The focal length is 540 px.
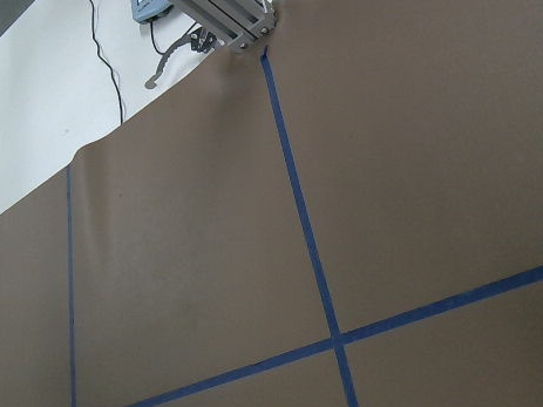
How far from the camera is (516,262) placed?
0.425 meters

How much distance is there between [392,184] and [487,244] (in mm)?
101

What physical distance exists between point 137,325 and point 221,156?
23.2 centimetres

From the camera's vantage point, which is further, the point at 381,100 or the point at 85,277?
the point at 85,277

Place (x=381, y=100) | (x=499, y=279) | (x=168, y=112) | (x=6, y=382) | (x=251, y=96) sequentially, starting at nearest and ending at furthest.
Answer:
(x=499, y=279)
(x=381, y=100)
(x=251, y=96)
(x=168, y=112)
(x=6, y=382)

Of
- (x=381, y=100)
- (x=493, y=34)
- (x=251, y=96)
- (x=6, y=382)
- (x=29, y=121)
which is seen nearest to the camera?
(x=493, y=34)

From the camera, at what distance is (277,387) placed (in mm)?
523

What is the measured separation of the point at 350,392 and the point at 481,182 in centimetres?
21.1

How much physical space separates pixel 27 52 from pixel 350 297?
116.3cm

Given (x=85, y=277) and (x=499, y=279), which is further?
(x=85, y=277)

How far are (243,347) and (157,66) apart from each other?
53.7 cm

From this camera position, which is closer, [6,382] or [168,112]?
[168,112]

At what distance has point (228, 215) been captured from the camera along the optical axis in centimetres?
61.9

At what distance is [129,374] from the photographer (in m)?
0.650

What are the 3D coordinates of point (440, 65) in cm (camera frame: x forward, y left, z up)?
(50.7, -15.6, 12.8)

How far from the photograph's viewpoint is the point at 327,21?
23.72 inches

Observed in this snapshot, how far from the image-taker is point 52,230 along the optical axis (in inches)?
33.10

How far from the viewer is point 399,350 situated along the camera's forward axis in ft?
1.513

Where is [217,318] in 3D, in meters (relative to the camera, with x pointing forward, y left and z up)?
(0.590, 0.059, -0.125)

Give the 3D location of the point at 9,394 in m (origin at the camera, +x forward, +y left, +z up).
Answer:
(0.794, 0.389, -0.285)

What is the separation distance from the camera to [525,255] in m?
0.422

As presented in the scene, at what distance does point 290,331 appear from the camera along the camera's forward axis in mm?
530

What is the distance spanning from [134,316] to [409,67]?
1.422 ft
